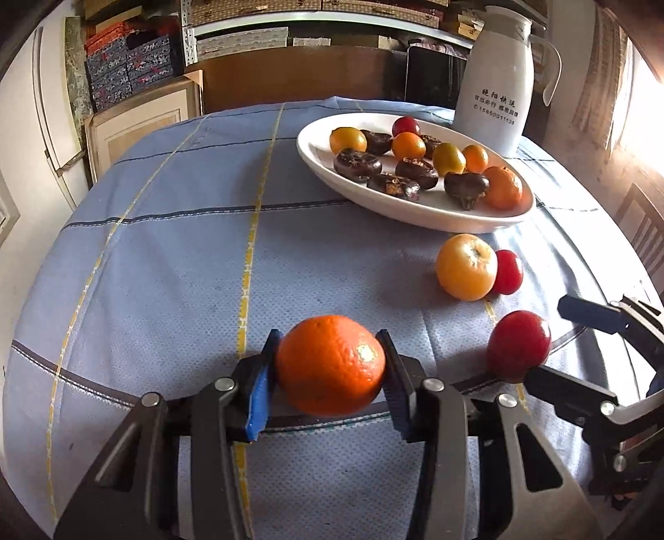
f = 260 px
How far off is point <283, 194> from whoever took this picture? approximately 22.0 centimetres
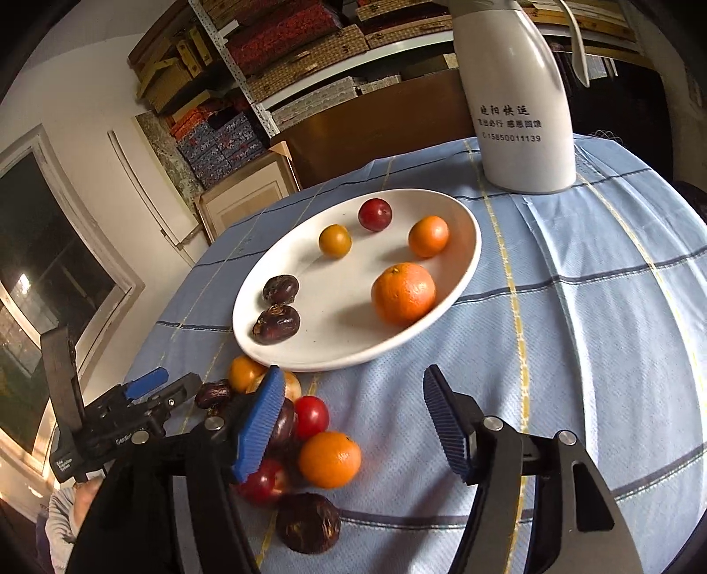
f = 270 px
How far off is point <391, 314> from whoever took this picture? approximately 18.5 centimetres
